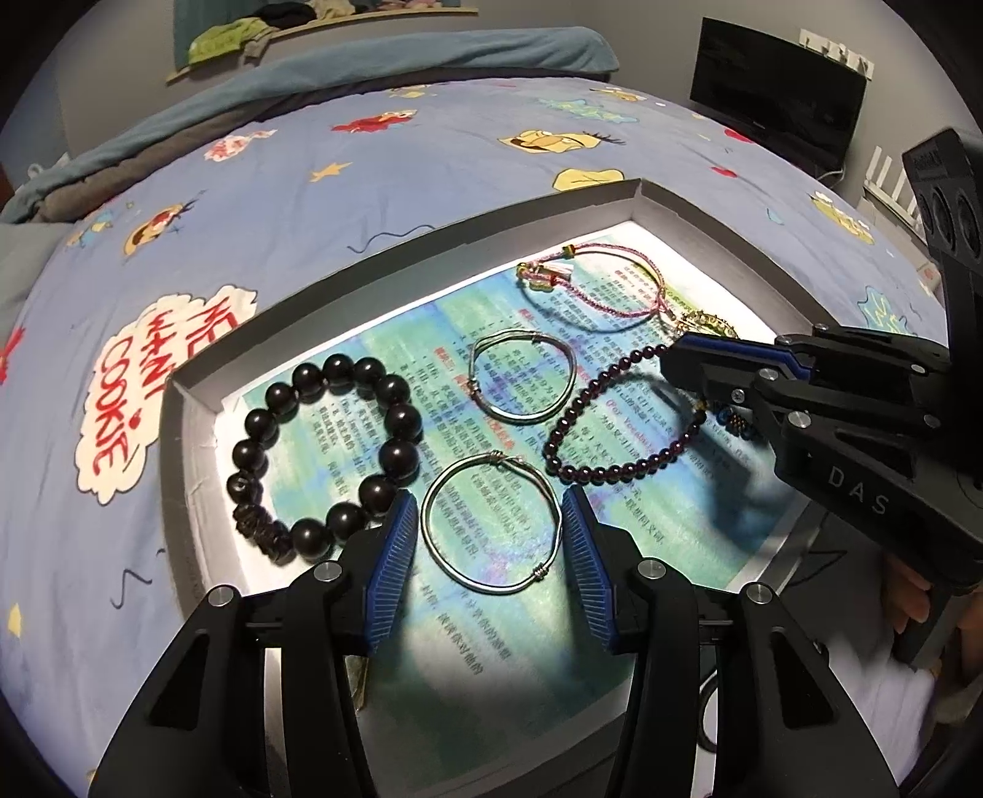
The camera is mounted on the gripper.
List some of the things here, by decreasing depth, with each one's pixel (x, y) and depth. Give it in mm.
silver bangle: [485, 342]; 167 mm
silver bangle: [517, 464]; 135 mm
black bead bracelet: [311, 539]; 110 mm
gray cardboard tray: [199, 533]; 102 mm

